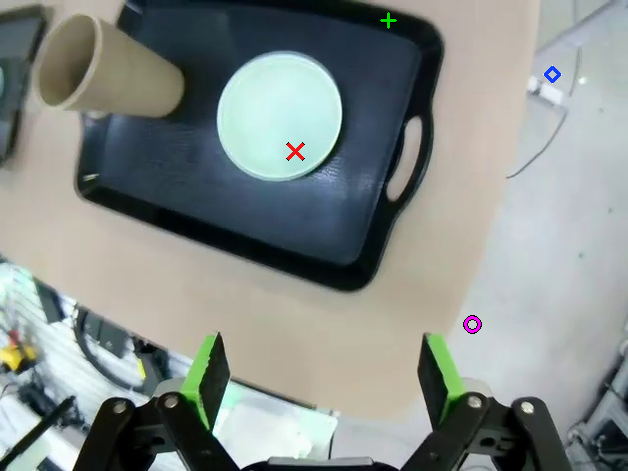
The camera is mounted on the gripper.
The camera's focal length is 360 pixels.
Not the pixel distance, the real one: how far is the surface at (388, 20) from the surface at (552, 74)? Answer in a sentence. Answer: The segment joining the surface at (388, 20) and the surface at (552, 74) has a length of 122.2 cm.
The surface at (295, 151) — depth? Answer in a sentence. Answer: Measured from the camera, the surface at (295, 151) is 30.7 cm away.
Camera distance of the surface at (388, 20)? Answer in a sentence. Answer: The z-distance from the camera to the surface at (388, 20) is 30.9 cm.
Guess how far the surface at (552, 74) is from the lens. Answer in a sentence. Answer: From the viewpoint of this photo, the surface at (552, 74) is 107.7 cm away.
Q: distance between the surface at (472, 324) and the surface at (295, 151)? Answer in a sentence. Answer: The distance separating the surface at (472, 324) and the surface at (295, 151) is roughly 125.2 cm.
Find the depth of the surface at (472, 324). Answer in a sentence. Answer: The estimated depth of the surface at (472, 324) from the camera is 130.7 cm.
